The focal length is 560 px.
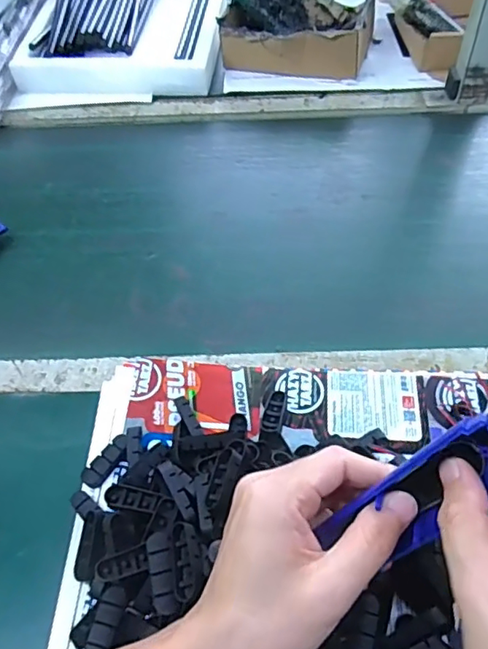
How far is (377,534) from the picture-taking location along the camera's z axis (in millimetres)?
261

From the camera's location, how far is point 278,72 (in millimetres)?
808

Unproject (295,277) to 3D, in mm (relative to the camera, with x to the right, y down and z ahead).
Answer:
(57, -52, 609)

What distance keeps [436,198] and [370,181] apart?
8.5cm

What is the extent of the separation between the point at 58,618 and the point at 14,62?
0.755 m

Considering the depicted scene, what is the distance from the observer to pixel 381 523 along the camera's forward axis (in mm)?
263

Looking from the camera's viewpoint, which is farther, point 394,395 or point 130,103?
point 130,103

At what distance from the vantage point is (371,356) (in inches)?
21.03

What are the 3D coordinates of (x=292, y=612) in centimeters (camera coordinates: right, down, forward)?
(2.1, 12.8, 24.8)

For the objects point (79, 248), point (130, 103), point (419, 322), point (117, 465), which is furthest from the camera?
point (130, 103)

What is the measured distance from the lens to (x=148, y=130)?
2.617 feet

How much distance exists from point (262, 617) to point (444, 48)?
79.2 centimetres

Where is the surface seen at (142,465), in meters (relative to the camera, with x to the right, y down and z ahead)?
(-0.079, 0.110, 0.438)

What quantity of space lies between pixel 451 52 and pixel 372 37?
16.8 centimetres

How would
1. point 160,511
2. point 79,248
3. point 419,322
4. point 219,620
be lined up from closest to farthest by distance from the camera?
point 219,620 → point 160,511 → point 419,322 → point 79,248

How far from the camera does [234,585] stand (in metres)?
0.257

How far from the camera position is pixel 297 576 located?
0.830 ft

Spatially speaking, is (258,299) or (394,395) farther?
(258,299)

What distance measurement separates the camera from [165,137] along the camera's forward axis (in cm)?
79.1

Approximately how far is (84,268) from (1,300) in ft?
0.309

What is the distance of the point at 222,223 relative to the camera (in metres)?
0.668

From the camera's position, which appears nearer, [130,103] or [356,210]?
[356,210]

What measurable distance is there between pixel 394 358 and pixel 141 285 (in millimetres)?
276
